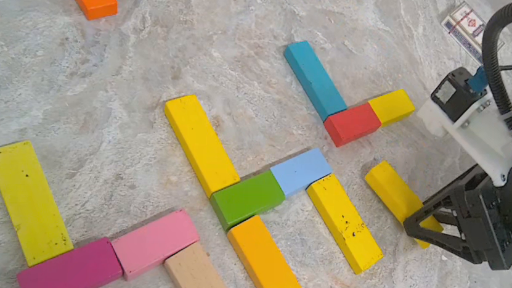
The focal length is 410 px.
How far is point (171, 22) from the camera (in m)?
0.409
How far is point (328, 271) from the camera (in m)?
0.367
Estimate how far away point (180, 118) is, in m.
0.367
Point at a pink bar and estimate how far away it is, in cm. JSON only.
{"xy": [158, 240], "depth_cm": 31.6}
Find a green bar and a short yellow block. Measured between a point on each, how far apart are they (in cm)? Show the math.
Green bar: at (252, 196), depth ≈ 36.1 cm
Short yellow block: at (338, 211), depth ≈ 38.8 cm
Offset in the image plane ≈ 7.9 cm
Depth offset = 38.8 - 36.1 = 2.7 cm
Total distance = √(offset in the image plane² + depth offset²) = √(7.9² + 2.7²) = 8.3 cm
